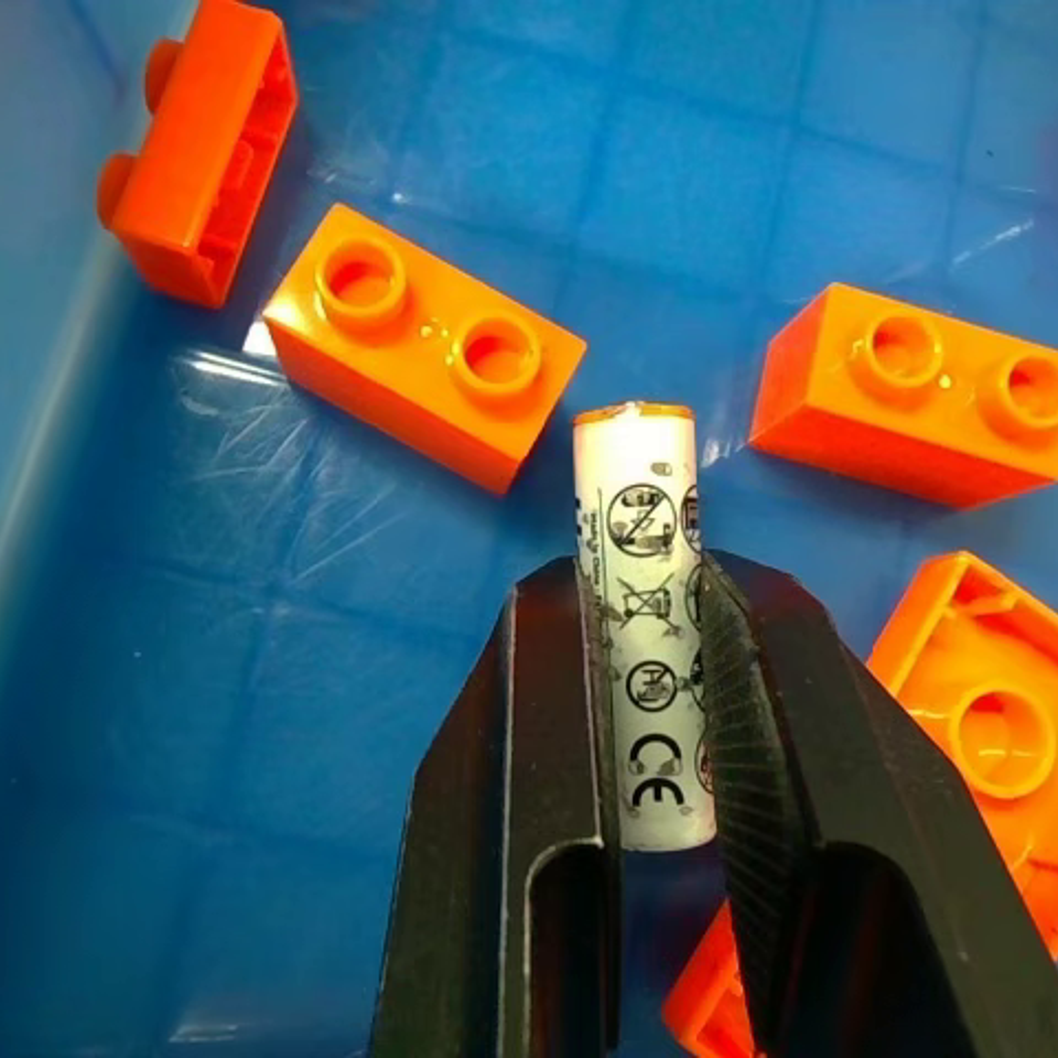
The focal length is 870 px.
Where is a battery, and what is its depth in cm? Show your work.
Pixel: (646, 640)
Endpoints: (632, 403), (655, 852)
Span in pixels = sqrt((655 - 632)^2 + (852 - 403)^2) = 450 px
True span: about 4.9 cm
Depth = focal length * true span / span in pixels = 870 * 4.9 / 450 = 9.5 cm
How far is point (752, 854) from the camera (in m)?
0.070
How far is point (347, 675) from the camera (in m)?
0.105
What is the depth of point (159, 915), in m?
0.096
